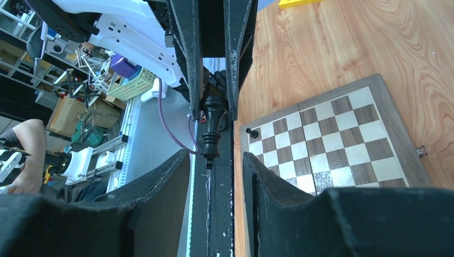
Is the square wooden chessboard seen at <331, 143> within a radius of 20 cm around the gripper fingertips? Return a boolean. false
